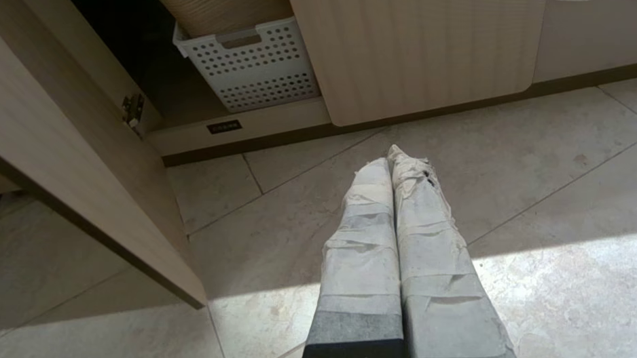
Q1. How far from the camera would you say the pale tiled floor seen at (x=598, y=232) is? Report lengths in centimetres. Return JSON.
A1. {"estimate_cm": 69.4}

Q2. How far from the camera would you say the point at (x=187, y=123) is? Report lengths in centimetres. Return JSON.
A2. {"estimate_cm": 101.3}

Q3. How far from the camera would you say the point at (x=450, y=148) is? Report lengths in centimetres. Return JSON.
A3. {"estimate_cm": 88.1}

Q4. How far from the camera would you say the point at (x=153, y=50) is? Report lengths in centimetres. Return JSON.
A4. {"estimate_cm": 125.0}

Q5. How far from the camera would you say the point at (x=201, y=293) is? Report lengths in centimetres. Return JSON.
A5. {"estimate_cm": 82.7}

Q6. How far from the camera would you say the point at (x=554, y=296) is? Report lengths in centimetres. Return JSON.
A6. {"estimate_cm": 65.5}

